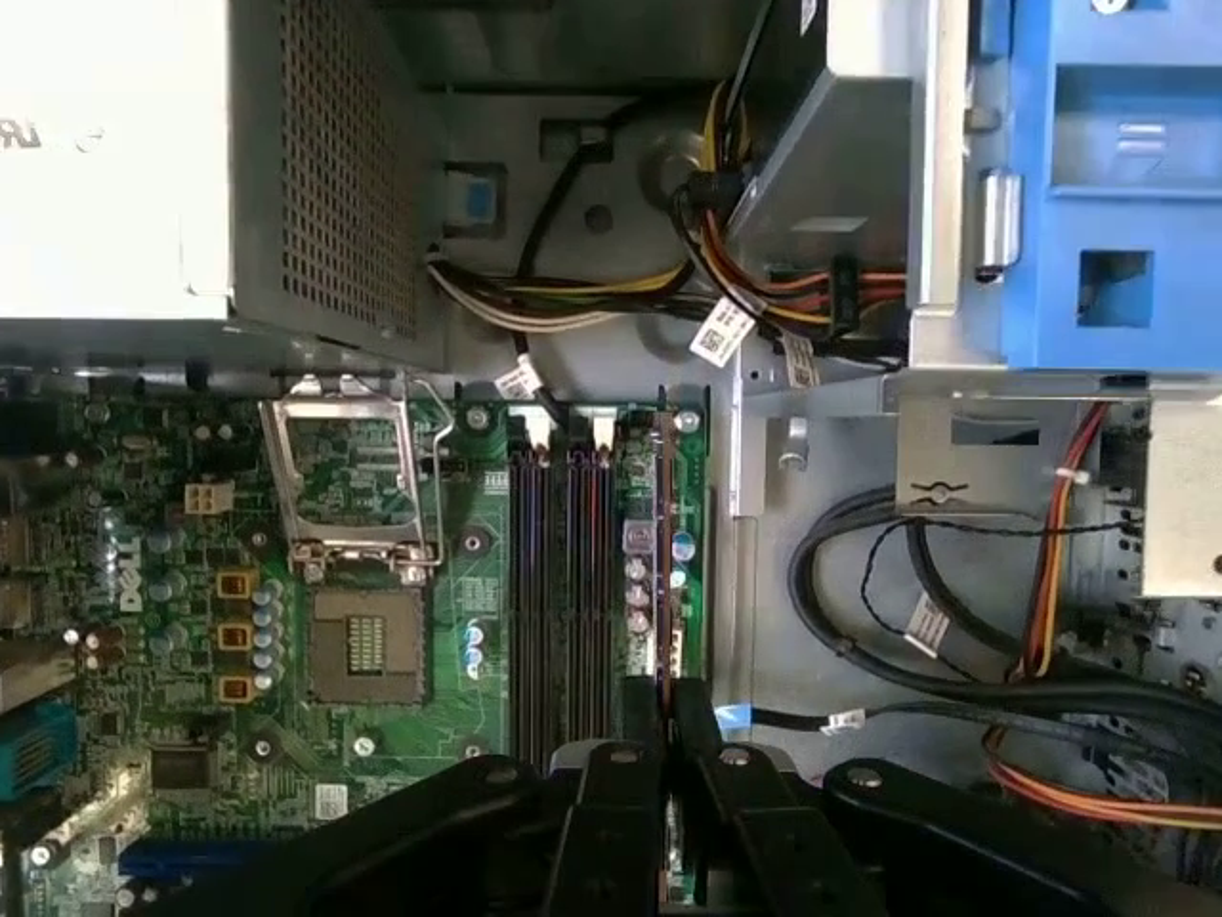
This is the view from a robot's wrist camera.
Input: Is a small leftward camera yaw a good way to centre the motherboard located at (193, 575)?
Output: yes
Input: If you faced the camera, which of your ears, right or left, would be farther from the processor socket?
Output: left
